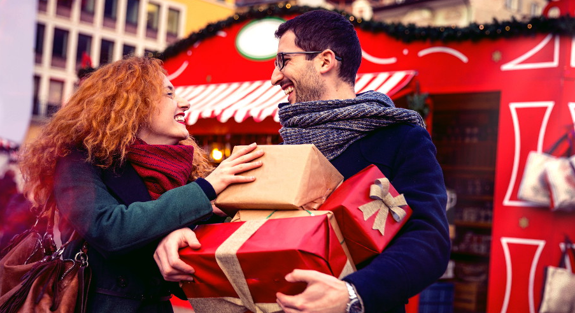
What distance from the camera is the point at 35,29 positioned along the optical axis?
1408 inches

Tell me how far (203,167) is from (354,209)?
1.09m

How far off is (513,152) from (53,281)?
16.9 feet

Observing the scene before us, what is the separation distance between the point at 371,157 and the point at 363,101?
203 mm

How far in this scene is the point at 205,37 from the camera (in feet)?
28.2

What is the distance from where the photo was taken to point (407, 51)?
6.71 m

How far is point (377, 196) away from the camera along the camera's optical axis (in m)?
1.63

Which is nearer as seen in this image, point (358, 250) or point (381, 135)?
point (358, 250)

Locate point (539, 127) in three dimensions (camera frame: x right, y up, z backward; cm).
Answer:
(243, 28, -602)

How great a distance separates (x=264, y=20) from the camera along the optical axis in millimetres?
7777

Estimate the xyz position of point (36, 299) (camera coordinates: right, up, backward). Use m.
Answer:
(-0.76, -0.43, -1.90)

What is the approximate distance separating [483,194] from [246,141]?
3054mm

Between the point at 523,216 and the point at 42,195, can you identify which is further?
the point at 523,216

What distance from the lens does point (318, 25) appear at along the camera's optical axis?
208 centimetres

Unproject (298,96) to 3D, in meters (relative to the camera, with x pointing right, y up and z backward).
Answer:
(0.04, 0.20, -2.12)

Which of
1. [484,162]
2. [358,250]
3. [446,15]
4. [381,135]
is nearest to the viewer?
[358,250]

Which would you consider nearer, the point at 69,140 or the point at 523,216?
the point at 69,140

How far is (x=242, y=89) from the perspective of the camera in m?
7.69

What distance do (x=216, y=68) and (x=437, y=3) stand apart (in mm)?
17216

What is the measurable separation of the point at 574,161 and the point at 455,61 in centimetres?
157

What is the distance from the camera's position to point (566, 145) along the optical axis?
5.88 metres

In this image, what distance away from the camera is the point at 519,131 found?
613cm

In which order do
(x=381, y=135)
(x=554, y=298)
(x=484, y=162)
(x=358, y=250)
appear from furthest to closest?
(x=484, y=162), (x=554, y=298), (x=381, y=135), (x=358, y=250)
